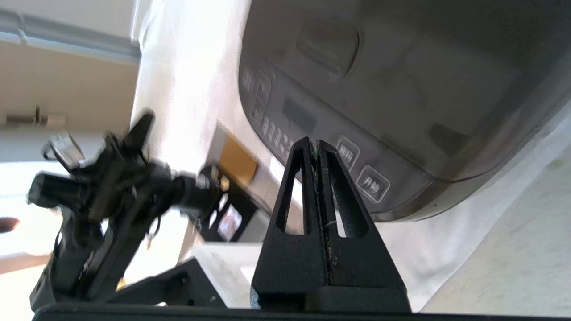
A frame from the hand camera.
**Relative to the camera, is pixel <73, 116> farther off than pixel <451, 265>? Return JSON.**
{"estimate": true}

**Relative to the camera, is pixel <449, 117> farther off than pixel <168, 190>? Return JSON.**
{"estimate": false}

**Relative to the camera, is pixel <262, 24> farther off than pixel <537, 62>? Return JSON.**
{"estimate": true}

**Distance of pixel <168, 190> relative to pixel <230, 165>, in centimeters? Return JSON.**
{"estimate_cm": 15.2}

**I need the actual distance from pixel <262, 24> to pixel <451, 265>, not the on-screen one. Use centimeters. Return JSON.**
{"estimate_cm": 34.5}

